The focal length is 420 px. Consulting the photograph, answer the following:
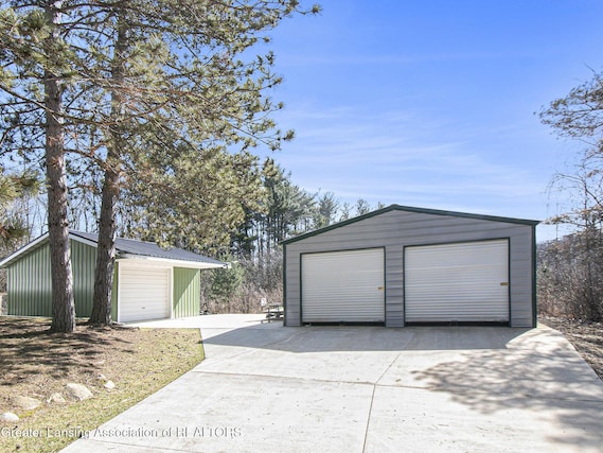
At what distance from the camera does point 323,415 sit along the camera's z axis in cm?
451

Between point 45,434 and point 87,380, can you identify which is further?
point 87,380

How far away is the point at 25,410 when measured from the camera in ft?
15.0

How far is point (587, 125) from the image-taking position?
925cm

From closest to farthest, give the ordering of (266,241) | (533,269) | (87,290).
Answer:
(533,269) → (87,290) → (266,241)

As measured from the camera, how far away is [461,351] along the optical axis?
23.8ft

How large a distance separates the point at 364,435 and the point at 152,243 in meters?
15.3

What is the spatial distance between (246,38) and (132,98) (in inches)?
95.8

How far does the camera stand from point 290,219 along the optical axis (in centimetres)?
2892

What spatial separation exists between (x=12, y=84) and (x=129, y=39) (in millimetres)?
3285

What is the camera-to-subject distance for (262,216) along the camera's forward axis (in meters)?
29.6

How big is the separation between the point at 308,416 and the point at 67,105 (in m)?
7.18

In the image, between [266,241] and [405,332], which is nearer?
[405,332]

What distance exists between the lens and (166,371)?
6525 millimetres

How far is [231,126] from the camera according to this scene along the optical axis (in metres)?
7.19

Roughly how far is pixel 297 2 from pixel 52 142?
4561 millimetres

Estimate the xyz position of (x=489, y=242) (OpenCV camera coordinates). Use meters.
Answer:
(4.32, 0.37, 9.68)

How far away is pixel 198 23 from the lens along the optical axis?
21.3 feet

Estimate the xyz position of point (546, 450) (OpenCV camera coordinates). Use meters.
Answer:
(2.04, 1.86, 3.50)

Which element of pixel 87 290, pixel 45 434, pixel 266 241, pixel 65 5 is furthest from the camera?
pixel 266 241

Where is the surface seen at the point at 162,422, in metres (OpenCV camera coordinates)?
(-1.43, 2.03, 4.39)

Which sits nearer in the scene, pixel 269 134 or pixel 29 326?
pixel 269 134

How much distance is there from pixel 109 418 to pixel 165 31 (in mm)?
5648
